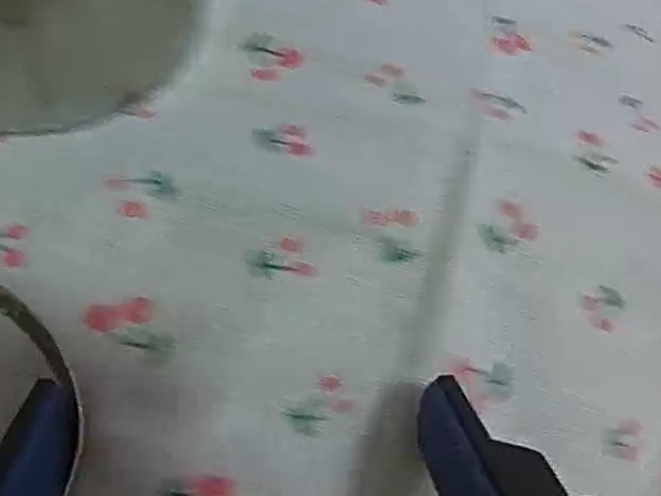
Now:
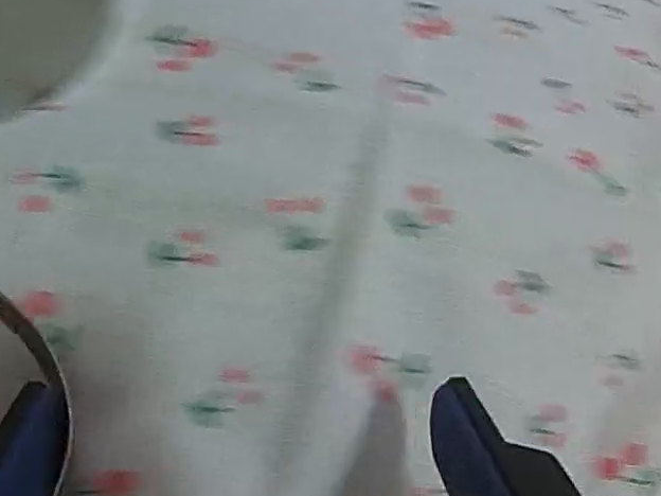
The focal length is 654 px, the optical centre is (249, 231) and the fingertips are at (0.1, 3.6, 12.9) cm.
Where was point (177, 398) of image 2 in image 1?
[275, 405]
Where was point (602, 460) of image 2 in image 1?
out of view
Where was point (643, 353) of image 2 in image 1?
out of view
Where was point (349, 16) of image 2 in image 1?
[431, 29]
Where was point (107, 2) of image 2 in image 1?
[196, 9]
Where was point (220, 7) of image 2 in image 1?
[307, 18]
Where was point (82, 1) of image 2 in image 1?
[175, 8]
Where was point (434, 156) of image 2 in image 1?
[519, 171]
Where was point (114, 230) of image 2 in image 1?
[211, 238]
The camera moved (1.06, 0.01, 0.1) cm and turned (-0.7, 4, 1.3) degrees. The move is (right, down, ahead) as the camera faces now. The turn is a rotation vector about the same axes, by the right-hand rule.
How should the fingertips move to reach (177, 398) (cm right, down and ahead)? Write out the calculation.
Same point in image 1: (275, 405)
Lens distortion: small
Corrected for the turn = (275, 405) rotated by (0.7, -4, -1.3) degrees = (233, 396)
Parallax in x = 233 - 177 = 56 px
Pixels from centre = 233 - 249 = -16 px
Depth = (focal length * move right - pixels from centre * move ahead) / parallax = (654 * 1.06 - (-16) * 0.1) / 56 = (693.24 - (-1.6)) / 56 = 694.84 / 56 = 12.4 cm
Right of the camera = (x - centre x) * depth / focal length = (177 - 249) * 12.4 / 654 = -1.4 cm
Down from the camera = (y - centre y) * depth / focal length = (398 - 231) * 12.4 / 654 = 3.2 cm
Offset = (right, down, depth) - fingertips = (-1.4, 3.2, 12.4) - (0.1, 3.6, 12.9) = (-1.5, -0.4, -0.5) cm
Between the fingers? yes
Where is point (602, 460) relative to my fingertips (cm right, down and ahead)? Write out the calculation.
Same point in image 1: out of view, so can't triangulate
Depth by eye: about 13.8 cm
Right of the camera: about 8.8 cm
Down from the camera: about 5.7 cm
Offset = (right, down, depth) - fingertips = (8.8, 5.7, 13.8) - (0.1, 3.6, 12.9) = (8.7, 2.1, 0.9) cm
Between the fingers? no
